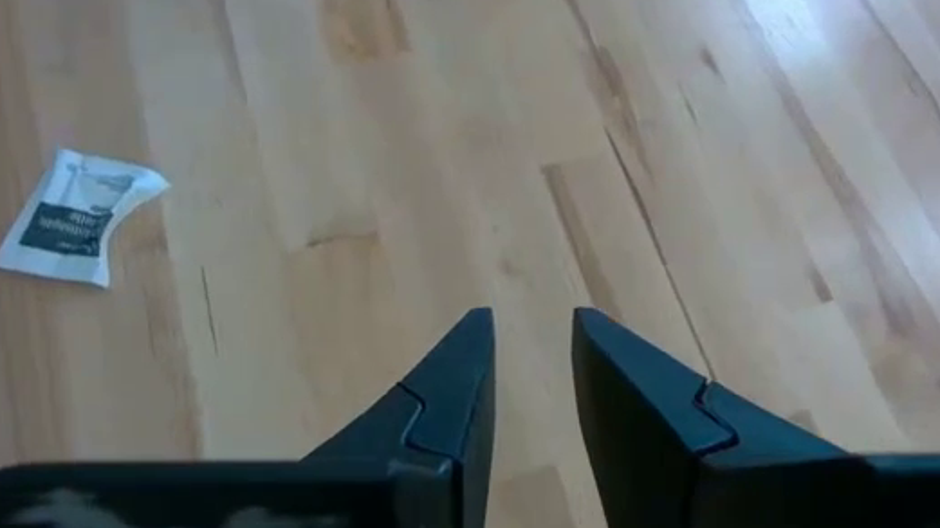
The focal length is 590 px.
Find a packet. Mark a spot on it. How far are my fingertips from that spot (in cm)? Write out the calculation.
Where the fingertips would meet: pixel (547, 341), depth ≈ 10.9 cm
Packet: pixel (92, 188), depth ≈ 25.2 cm
Forward = object depth - fingertip depth = 25.2 - 10.9 = 14.3 cm
Right of the fingertips ≈ -18.2 cm
Down from the fingertips ≈ -4.1 cm
Straight-line distance = √(forward² + right² + down²) = √(14.3² + (-18.2)² + (-4.1)²) = 23.5 cm
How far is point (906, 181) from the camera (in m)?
0.347
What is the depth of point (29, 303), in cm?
23.4
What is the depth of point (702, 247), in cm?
30.4
